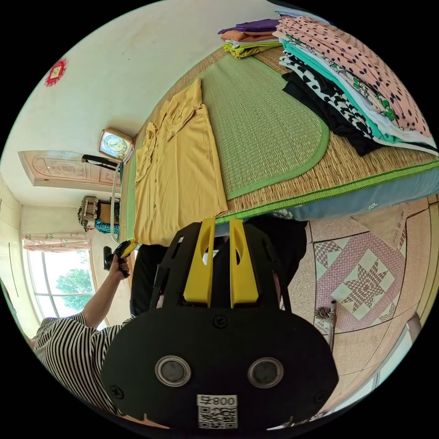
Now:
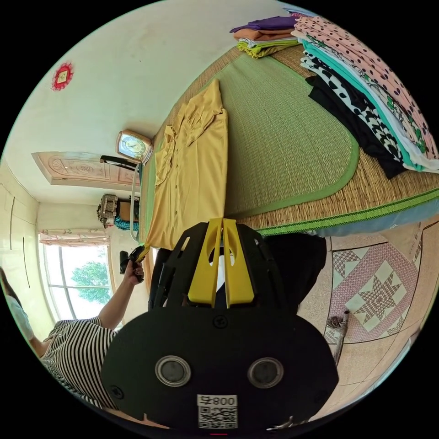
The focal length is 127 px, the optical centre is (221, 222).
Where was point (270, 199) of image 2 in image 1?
[244, 183]
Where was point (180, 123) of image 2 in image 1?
[162, 119]
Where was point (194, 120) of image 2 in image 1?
[175, 115]
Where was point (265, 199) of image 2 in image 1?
[239, 184]
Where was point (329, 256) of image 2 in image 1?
[311, 247]
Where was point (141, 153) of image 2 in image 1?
[122, 152]
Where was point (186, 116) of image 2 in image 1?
[168, 113]
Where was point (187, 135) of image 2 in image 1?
[167, 130]
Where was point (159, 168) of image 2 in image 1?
[139, 165]
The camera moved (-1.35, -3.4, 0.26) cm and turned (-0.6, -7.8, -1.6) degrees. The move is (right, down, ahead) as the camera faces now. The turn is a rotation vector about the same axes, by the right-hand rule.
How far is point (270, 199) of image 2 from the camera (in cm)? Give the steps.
In image 1: (244, 183)
Lens distortion: small
Corrected for the turn = (244, 183) rotated by (0.6, 7.8, 1.6) degrees = (264, 181)
Parallax in y = 181 - 199 = -18 px
Pixels from centre = 181 - 222 = -41 px
Depth = (focal length · move down - pixels from centre · move ahead) / parallax = (127 · (-3.4) - (-41) · 0.26) / (-18) = (-431.8 - (-10.66)) / (-18) = -421.14 / (-18) = 23.4 cm
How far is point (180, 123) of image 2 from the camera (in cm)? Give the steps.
In image 1: (162, 119)
Lens distortion: too large to triangulate
Depth ≈ 52.9 cm
